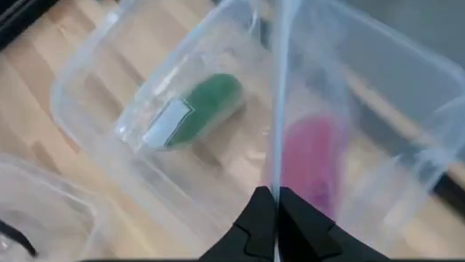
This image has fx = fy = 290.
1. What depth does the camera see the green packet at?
35.6 cm.
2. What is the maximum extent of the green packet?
14.2 cm.
